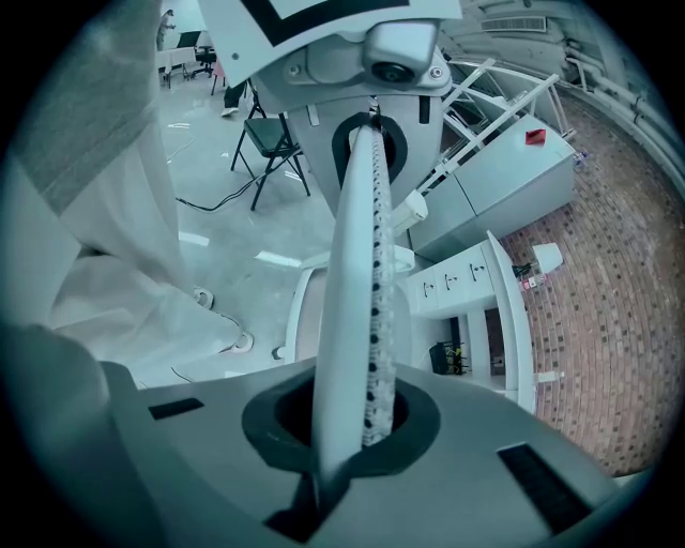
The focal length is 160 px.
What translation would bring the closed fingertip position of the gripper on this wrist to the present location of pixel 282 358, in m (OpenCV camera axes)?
(-0.300, 0.348, 0.587)

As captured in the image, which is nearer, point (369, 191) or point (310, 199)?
point (369, 191)

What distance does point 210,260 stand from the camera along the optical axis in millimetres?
701

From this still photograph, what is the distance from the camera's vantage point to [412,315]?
3.993ft

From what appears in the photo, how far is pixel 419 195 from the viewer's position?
3.833ft

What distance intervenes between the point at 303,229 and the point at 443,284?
1.02 metres

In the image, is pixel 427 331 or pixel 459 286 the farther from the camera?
pixel 427 331

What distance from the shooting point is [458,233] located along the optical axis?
1.15 metres

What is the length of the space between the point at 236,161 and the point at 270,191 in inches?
16.71

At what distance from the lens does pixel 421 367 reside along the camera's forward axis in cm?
110.8

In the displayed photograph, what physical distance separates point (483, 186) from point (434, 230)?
1.746ft

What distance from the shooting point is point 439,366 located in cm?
113.0

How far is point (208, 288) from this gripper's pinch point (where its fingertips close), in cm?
87.7

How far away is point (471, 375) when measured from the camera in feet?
3.13

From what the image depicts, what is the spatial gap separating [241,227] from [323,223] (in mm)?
547

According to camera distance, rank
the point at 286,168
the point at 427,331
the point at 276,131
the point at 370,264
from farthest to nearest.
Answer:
the point at 427,331 > the point at 286,168 > the point at 276,131 > the point at 370,264

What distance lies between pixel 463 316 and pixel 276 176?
2.06 m

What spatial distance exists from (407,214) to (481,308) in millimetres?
918

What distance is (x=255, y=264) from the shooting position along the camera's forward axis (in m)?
0.81

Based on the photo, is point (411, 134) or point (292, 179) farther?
point (292, 179)

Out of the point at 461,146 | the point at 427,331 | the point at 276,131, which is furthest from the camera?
the point at 461,146

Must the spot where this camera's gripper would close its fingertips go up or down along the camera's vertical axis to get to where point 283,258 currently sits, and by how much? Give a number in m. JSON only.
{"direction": "up", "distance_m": 0.147}

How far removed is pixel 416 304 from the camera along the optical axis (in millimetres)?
1187

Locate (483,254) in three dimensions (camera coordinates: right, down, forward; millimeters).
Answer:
(817, -122, 785)

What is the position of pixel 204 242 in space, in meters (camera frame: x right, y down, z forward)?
(-0.775, -0.177, 0.710)

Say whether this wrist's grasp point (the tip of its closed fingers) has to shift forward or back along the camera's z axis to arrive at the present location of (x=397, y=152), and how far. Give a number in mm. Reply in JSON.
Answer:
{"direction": "back", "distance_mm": 24}

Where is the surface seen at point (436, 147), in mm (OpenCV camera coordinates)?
(53, -76, 73)
